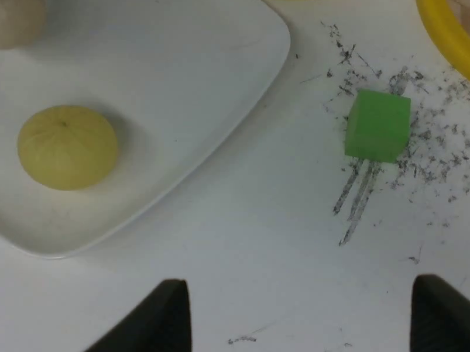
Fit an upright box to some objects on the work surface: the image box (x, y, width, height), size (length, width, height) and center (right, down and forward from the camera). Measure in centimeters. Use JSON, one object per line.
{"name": "green cube", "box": [345, 90, 66, 73], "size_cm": [3.9, 3.6, 3.5], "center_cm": [9.4, -3.1, 35.5]}

